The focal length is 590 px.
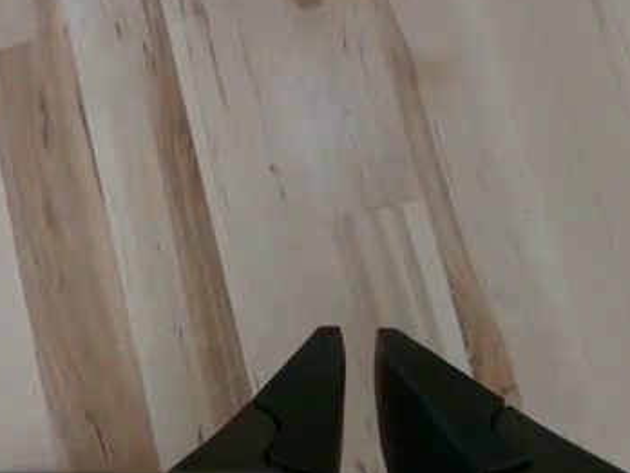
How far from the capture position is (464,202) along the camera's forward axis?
242 millimetres

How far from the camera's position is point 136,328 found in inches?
9.64

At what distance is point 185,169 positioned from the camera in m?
0.25

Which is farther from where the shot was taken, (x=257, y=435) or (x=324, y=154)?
(x=324, y=154)

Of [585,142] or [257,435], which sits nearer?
[257,435]

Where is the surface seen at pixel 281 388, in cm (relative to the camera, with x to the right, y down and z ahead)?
(-0.5, 2.1, 7.9)

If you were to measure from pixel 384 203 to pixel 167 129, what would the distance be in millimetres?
100

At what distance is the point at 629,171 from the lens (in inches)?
9.38

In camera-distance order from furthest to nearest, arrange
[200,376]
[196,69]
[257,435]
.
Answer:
[196,69] → [200,376] → [257,435]

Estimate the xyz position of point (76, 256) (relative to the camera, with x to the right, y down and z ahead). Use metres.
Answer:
(-0.103, 0.009, 0.252)

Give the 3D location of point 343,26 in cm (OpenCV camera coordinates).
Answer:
(1.2, -9.1, 25.8)

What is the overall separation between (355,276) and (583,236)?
0.09 metres

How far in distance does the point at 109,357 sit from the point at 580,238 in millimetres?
199

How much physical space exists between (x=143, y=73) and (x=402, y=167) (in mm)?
122

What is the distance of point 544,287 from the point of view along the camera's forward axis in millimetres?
234

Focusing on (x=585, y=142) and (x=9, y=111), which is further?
(x=9, y=111)

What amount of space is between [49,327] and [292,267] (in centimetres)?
10.8

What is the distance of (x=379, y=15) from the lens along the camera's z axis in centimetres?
25.7

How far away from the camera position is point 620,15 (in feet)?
0.82

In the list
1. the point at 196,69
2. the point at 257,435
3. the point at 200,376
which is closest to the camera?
the point at 257,435

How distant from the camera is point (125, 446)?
238mm

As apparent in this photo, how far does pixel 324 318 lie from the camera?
23.9 centimetres

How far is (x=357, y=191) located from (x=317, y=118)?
0.118 ft
